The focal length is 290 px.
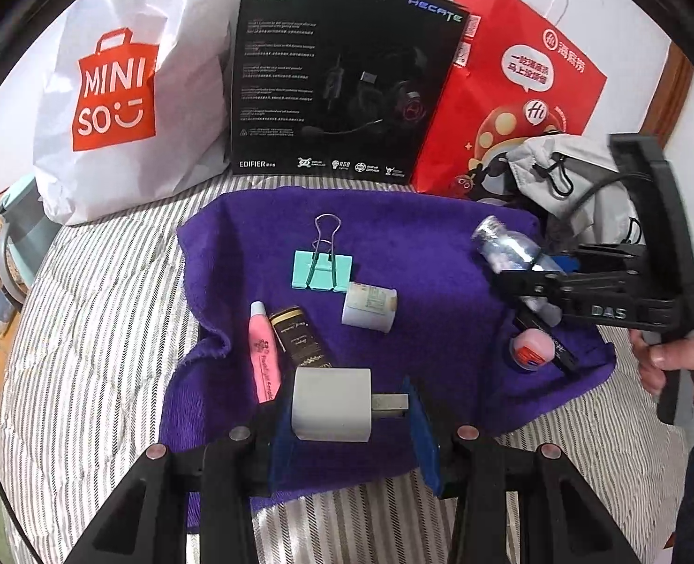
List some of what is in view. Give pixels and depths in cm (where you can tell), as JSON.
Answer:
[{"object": "red paper bag", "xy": [522, 87], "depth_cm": 21.5}, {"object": "black-and-gold tube", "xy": [299, 338], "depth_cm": 17.3}, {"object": "small white jar", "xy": [369, 305], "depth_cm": 17.8}, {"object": "white charger plug", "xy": [332, 404], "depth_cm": 9.3}, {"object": "grey drawstring pouch", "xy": [559, 171], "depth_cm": 22.9}, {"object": "striped bed", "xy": [100, 331]}]

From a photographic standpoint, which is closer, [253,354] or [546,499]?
[546,499]

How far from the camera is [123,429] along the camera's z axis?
12.4cm

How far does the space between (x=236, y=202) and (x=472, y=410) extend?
23.7cm

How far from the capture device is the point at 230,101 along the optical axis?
0.757ft

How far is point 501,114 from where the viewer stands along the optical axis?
0.799 ft

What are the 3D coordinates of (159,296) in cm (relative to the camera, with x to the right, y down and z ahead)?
(-14.6, 0.9, 18.9)

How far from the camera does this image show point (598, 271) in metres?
0.169

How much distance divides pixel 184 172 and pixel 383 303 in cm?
23.1

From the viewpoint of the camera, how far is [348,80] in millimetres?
231

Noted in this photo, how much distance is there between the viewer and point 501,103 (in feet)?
0.770

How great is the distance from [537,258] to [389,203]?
0.136m

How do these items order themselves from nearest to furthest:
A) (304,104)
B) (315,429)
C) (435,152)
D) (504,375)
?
(315,429), (504,375), (304,104), (435,152)

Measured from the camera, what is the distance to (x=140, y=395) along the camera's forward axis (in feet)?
0.463

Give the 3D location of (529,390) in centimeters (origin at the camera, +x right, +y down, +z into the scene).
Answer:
(14.6, 8.4, 18.5)

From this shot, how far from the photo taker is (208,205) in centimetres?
20.6

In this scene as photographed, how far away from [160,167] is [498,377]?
343 millimetres

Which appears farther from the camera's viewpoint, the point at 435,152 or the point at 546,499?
the point at 435,152
